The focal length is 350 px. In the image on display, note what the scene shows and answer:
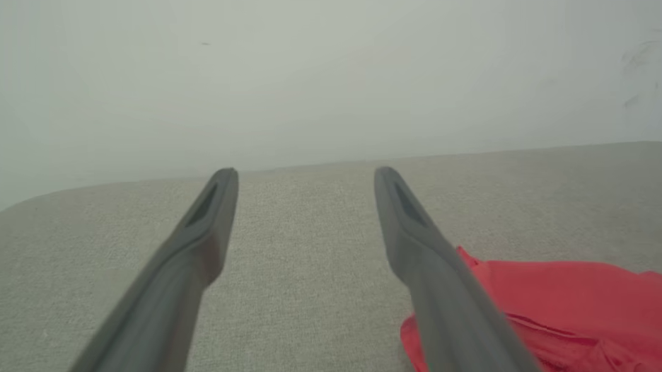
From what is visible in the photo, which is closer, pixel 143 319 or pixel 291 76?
pixel 143 319

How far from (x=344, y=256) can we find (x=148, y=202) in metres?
0.260

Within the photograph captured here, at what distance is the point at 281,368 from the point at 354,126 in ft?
1.595

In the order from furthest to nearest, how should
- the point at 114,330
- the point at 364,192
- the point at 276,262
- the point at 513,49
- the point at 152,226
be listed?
1. the point at 513,49
2. the point at 364,192
3. the point at 152,226
4. the point at 276,262
5. the point at 114,330

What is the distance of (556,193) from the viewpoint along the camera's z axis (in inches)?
15.91

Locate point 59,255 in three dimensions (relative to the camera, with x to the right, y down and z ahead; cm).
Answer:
(-26.6, 6.9, 33.0)

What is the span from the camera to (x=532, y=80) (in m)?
0.666

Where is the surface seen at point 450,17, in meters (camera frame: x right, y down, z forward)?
(0.208, -0.294, 0.581)

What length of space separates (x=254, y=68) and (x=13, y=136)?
0.449 metres

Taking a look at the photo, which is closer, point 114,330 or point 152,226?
point 114,330

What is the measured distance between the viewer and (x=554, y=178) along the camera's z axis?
0.434 meters

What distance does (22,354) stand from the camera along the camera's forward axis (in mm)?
239

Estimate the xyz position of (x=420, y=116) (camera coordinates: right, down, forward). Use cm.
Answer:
(17.3, -13.6, 66.6)

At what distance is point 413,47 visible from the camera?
59.7cm

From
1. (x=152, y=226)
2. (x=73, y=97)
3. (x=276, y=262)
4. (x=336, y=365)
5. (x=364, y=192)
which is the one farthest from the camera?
(x=73, y=97)

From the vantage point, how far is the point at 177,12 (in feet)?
1.680

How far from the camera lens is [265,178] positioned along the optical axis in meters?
0.468

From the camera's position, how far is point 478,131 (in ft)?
2.309

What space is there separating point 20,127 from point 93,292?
0.486 metres

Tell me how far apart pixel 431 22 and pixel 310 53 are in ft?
0.717

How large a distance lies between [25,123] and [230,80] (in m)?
0.371

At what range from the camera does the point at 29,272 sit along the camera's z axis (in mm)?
312
